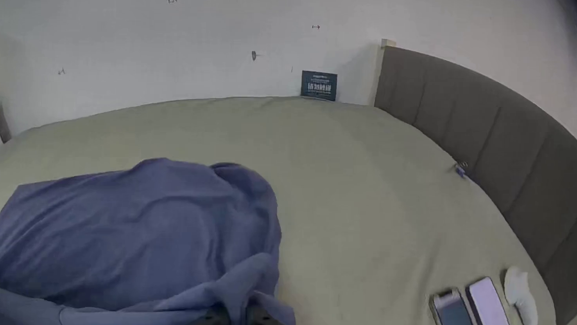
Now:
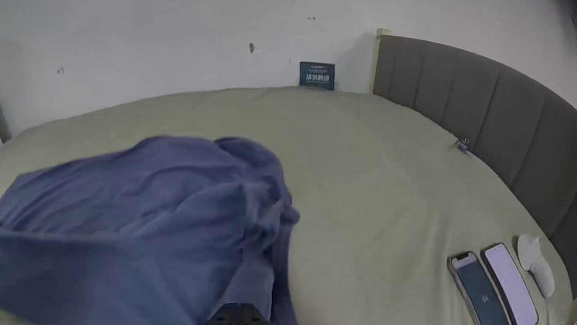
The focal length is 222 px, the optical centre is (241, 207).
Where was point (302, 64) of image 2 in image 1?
[305, 73]
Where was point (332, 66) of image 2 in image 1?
[334, 76]
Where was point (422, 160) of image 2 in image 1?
[417, 187]
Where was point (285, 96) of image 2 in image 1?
[286, 109]
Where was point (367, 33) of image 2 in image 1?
[371, 43]
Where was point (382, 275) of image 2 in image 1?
[362, 311]
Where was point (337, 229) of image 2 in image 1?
[325, 265]
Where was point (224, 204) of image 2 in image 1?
[219, 243]
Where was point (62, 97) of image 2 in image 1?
[62, 98]
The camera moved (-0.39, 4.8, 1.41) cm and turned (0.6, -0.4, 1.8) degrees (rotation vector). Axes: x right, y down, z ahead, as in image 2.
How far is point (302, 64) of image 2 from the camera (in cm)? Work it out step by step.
Match in image 1: (305, 73)
Lens distortion: too large to triangulate
Depth ≈ 86.4 cm
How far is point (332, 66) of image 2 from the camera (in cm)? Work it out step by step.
Match in image 1: (334, 76)
Lens distortion: too large to triangulate
Depth ≈ 86.4 cm
